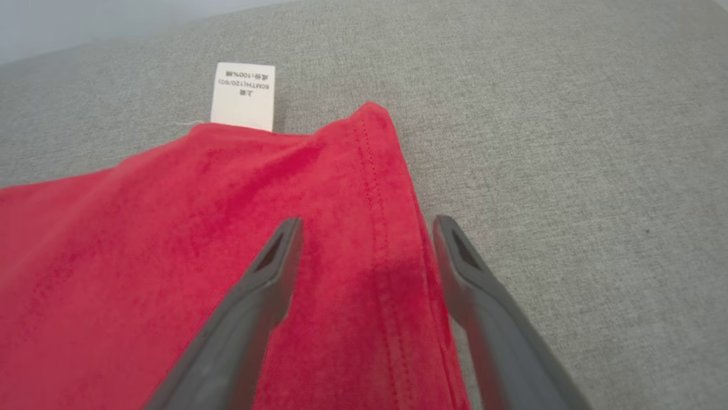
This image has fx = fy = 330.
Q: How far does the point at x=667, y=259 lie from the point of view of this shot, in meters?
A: 0.12 m
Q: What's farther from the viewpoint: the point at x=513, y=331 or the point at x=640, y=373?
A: the point at x=640, y=373
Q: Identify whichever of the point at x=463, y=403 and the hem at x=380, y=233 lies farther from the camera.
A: the hem at x=380, y=233
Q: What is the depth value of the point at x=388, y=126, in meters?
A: 0.15 m
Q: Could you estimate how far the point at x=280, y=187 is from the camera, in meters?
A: 0.15 m
